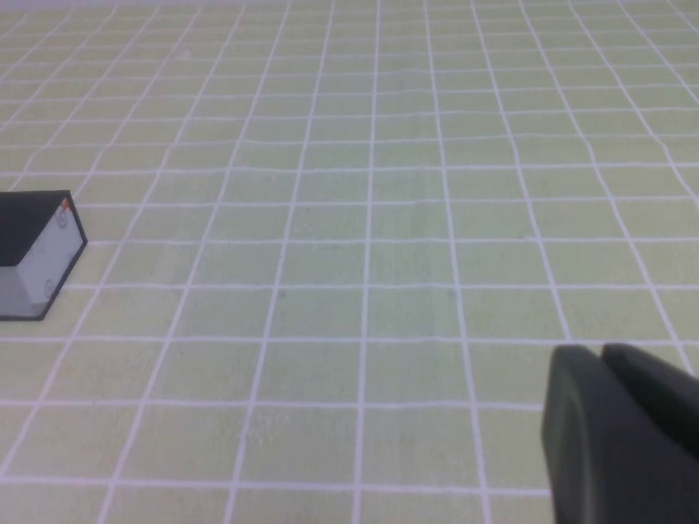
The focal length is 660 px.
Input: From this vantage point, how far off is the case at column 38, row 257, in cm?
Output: Approx. 33.9 cm.
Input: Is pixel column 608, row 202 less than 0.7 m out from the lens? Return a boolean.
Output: True
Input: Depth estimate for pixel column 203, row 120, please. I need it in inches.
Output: Approx. 19.6 in.
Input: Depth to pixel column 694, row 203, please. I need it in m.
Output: Approx. 0.386 m.
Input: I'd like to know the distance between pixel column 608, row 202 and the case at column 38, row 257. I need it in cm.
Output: Approx. 31.6 cm.
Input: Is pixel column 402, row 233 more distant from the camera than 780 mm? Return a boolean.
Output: False
